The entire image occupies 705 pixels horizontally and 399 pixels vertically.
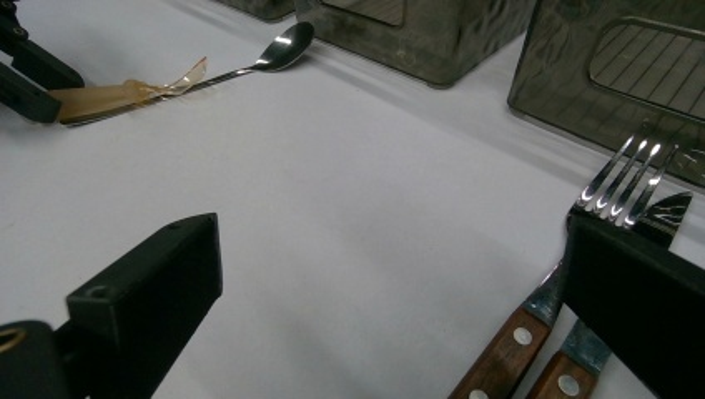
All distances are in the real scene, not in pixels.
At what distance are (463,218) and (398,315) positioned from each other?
0.183ft

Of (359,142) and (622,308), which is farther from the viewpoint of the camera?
(359,142)

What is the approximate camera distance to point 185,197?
190mm

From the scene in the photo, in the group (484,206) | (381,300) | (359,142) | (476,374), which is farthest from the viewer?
(359,142)

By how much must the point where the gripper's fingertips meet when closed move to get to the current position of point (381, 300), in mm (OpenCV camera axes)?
(3, 31, 31)

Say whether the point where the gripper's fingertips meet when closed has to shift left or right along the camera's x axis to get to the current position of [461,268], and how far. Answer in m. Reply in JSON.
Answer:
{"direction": "right", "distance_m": 0.036}

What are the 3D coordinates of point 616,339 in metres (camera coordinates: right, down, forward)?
(0.055, 0.029, 0.074)

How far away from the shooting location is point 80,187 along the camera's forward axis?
202 mm

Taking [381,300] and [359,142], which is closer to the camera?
[381,300]

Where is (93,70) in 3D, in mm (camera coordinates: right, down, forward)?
(-210, -106, 292)

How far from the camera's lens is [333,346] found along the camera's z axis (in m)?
0.133

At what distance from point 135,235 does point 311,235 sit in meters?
0.088

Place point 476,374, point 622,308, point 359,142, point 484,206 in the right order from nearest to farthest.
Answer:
point 622,308, point 476,374, point 484,206, point 359,142

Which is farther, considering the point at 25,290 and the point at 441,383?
the point at 25,290

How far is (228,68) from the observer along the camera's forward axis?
0.901ft

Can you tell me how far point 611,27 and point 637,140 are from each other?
5.5 cm

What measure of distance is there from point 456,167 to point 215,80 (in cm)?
18.6

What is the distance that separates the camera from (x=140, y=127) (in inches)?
9.25

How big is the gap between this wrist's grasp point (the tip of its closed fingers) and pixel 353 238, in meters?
0.053

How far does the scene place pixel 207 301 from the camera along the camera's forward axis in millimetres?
82

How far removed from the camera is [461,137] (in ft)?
0.663

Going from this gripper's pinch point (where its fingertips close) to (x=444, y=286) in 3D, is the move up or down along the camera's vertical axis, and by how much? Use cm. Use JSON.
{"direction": "down", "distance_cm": 2.6}

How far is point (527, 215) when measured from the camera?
0.537 ft

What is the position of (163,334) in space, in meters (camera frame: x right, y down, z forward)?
(-0.035, 0.025, 0.067)

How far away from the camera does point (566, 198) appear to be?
0.551 feet

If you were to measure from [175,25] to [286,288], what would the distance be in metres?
0.308

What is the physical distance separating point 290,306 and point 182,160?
11.8 centimetres
